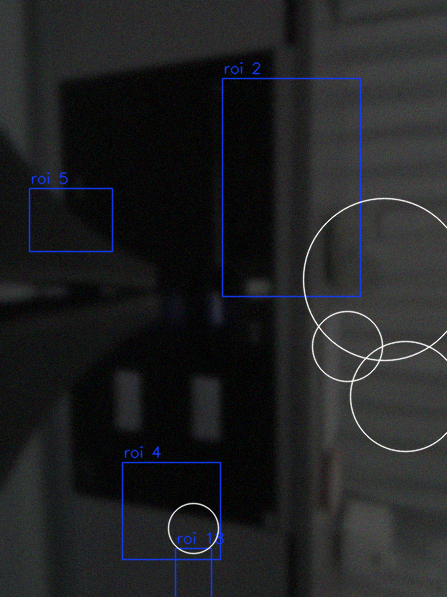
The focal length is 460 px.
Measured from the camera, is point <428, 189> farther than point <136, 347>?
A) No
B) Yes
B
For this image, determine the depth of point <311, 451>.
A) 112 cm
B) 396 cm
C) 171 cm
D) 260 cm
A
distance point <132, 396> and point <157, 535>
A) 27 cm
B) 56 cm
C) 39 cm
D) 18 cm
C
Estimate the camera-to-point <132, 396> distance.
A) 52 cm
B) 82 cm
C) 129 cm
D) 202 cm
C
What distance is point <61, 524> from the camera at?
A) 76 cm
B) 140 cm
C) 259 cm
B
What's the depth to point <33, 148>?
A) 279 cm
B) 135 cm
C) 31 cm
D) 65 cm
B
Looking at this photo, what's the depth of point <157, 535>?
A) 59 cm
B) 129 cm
B
